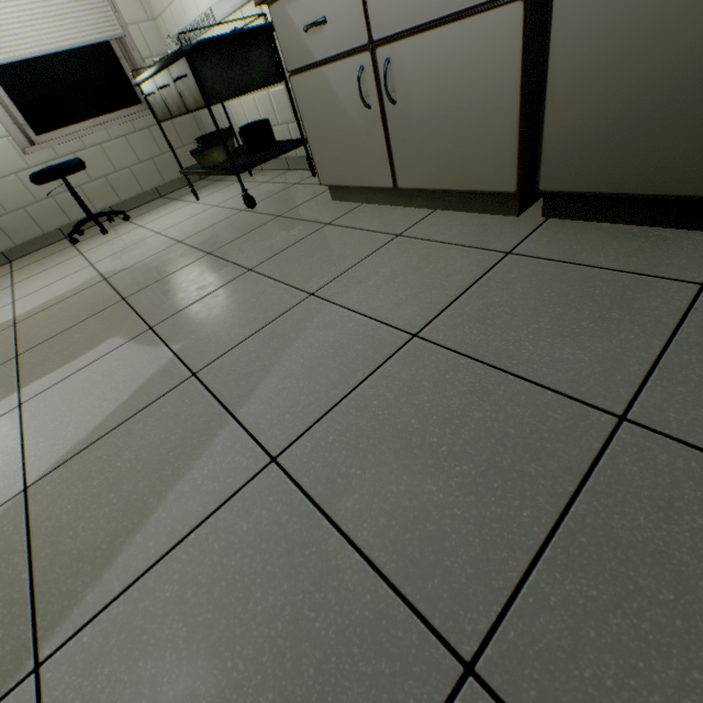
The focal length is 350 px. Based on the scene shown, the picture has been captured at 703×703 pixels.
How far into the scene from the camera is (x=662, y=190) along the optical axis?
1.00m

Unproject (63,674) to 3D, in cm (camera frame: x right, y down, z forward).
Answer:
(-47, 53, 58)

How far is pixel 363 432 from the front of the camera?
0.79m

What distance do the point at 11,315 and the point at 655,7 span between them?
120 inches

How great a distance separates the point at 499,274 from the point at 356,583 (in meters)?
0.95

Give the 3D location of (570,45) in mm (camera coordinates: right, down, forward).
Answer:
(596, -832, 957)

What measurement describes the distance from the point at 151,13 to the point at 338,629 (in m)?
4.94

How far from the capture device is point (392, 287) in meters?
1.22

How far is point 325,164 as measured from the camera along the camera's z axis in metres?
1.95

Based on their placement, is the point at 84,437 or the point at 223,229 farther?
the point at 223,229

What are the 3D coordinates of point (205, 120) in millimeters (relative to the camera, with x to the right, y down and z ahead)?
(-1570, -2494, 3791)

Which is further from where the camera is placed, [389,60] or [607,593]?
[389,60]

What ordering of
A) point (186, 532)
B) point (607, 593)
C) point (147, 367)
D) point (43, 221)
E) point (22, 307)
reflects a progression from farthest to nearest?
point (43, 221) → point (22, 307) → point (147, 367) → point (186, 532) → point (607, 593)

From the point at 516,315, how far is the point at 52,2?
4449 mm

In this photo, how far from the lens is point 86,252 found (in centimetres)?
281

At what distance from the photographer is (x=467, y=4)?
1.06 meters

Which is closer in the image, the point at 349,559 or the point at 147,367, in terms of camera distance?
the point at 349,559

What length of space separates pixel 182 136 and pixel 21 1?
1.37m

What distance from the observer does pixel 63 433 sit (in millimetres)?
1071

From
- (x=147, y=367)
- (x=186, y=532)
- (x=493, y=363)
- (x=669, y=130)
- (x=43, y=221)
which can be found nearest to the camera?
(x=186, y=532)

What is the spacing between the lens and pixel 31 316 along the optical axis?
1.96m

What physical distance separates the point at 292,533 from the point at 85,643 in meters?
0.39

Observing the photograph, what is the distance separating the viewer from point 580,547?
0.53 m
